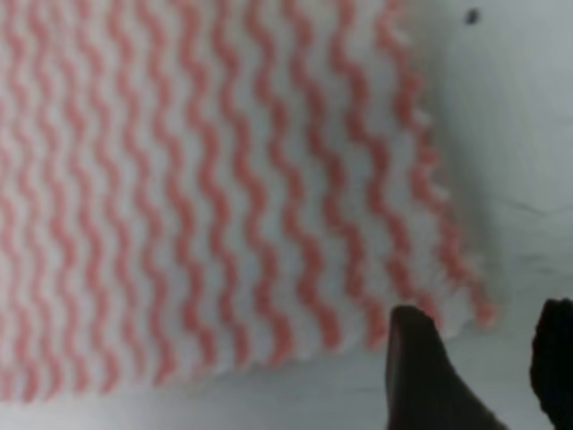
Q1. What is the true 3D distance from pixel (485, 20) to pixel (112, 281)?
A1. Around 14.8 cm.

Q2. What is the true 3D distance from pixel (338, 13) to pixel (533, 54)?
A2. Around 5.5 cm.

Q3. What is the true 3D distance from pixel (283, 415) to pixel (112, 381)?
A3. Around 6.9 cm.

Q4. is pixel (112, 281) closer than 30 cm to the camera
A4. Yes

Q5. Which of pixel (283, 415) and pixel (112, 381) is at the front, depth-wise?
A5. I'd say pixel (283, 415).

Q6. Distance of pixel (69, 121) from the lens?
A6. About 20.9 cm from the camera.

Q7. Tell me if pixel (485, 20) is beyond 10 cm from the camera.
A7. Yes

Q8. What's the z-distance of pixel (533, 54) from the camera?
A8. I'd say 13.9 cm.

